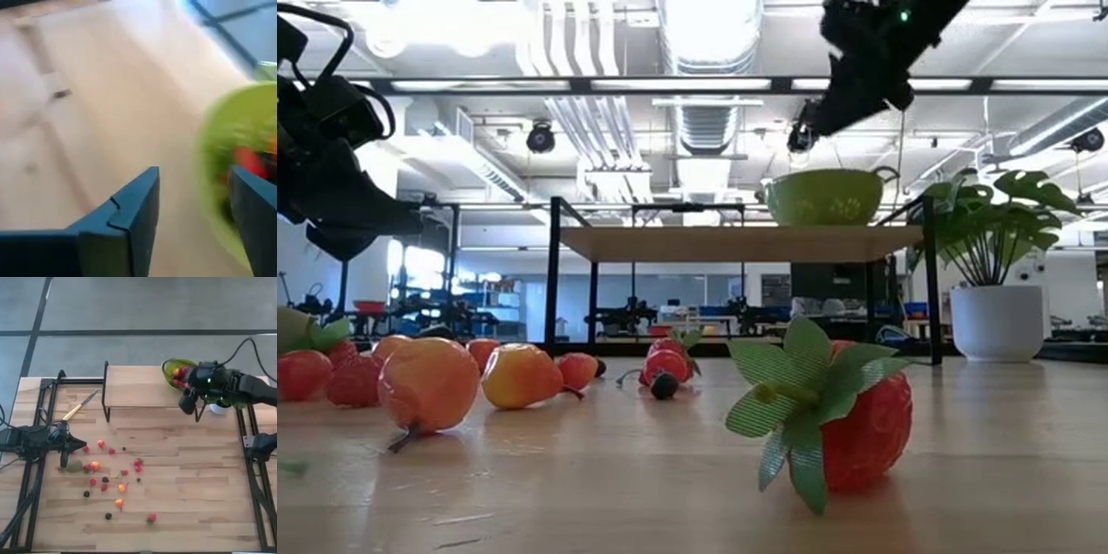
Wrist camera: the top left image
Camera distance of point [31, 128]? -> about 41.1 cm
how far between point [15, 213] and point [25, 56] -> about 28.5 cm
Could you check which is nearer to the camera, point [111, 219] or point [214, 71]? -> point [111, 219]
